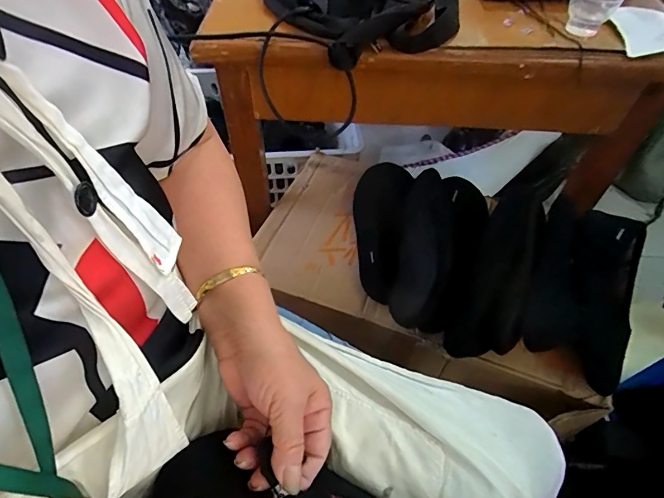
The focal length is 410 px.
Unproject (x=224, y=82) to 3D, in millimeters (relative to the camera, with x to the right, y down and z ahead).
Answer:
(-144, -222, 553)

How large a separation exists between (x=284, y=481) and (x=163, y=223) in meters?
0.190

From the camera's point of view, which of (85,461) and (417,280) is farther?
(417,280)

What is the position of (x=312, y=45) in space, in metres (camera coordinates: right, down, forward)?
(-0.024, -0.237, 0.486)

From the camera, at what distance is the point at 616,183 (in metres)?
1.137

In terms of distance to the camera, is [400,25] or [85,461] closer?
[85,461]

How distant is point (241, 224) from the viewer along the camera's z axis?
35.5cm

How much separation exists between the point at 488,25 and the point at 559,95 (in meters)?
0.131

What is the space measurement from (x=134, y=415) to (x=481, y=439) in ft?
0.905

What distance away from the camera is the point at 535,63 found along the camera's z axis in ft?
1.585

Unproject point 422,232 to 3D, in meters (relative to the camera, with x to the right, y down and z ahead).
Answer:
(0.123, -0.023, 0.570)

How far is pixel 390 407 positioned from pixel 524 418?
0.131 metres

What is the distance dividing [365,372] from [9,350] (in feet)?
0.897

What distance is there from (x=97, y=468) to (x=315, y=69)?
462mm

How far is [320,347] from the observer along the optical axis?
390 millimetres

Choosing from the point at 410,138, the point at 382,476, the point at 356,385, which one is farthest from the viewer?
the point at 410,138

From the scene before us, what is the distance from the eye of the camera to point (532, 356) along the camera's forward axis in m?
0.546

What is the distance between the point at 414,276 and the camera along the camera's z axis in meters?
0.539

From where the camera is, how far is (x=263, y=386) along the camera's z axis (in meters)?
0.290

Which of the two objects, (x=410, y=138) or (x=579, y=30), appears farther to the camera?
(x=410, y=138)

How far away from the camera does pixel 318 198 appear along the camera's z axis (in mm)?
743

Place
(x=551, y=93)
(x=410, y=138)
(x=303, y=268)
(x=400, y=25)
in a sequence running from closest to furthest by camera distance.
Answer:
(x=400, y=25), (x=551, y=93), (x=303, y=268), (x=410, y=138)

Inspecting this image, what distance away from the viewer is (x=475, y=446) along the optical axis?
341 millimetres
